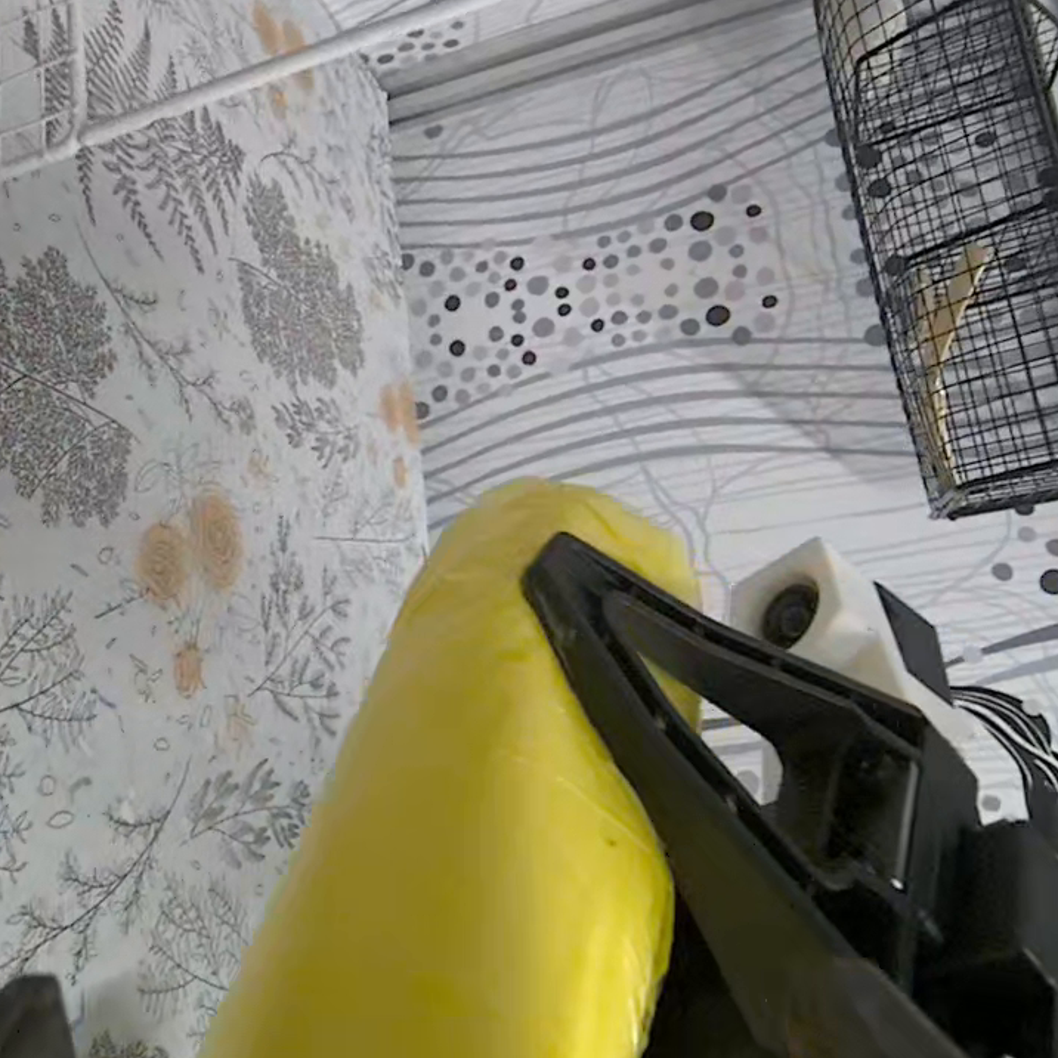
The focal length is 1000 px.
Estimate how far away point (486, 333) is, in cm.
75.4
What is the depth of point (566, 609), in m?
0.159
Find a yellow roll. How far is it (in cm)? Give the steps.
Location: (470, 987)
Opposite edges: (287, 875), (644, 1037)
Apparent span = √((644 − 287)² + (1037 − 875)²) = 392 px
Actual span ≈ 4.8 cm
Distance = focal length × actual span / apparent span = 1000 × 4.8 / 392 = 12.2 cm
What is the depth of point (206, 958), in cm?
35.8
